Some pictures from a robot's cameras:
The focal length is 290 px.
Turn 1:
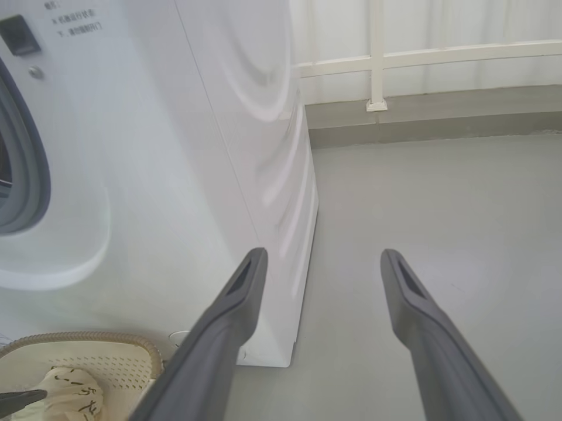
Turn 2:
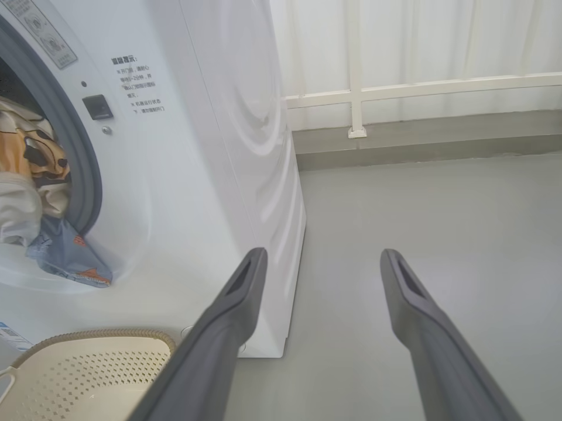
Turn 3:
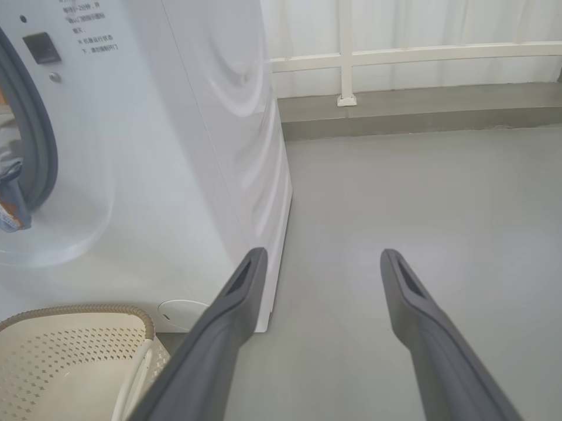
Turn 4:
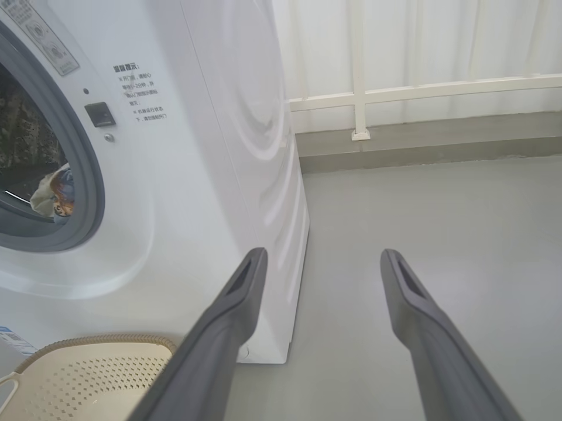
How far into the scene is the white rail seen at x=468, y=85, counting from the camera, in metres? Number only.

0.938

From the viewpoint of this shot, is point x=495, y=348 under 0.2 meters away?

no

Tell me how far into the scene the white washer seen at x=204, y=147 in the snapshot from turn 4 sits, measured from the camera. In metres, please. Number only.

0.279

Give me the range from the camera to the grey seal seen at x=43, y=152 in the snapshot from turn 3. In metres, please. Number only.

0.315

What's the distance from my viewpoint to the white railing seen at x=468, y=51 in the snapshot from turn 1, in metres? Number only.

0.828

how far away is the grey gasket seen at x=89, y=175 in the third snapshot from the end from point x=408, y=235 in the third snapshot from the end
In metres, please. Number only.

0.654

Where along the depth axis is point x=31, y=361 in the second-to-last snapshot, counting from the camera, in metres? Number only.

0.477

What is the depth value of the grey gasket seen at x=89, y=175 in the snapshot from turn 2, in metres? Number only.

0.341

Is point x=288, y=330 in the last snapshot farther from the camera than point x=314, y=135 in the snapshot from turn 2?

no

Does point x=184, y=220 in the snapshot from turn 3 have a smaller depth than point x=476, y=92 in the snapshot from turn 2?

yes

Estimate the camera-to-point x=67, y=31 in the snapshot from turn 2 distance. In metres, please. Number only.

0.257

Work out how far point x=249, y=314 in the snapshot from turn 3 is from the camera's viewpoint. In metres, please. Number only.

0.083

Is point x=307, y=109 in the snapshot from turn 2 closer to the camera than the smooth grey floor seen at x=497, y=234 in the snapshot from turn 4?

no

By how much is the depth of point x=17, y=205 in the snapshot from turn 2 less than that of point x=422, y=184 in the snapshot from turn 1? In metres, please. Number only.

0.391

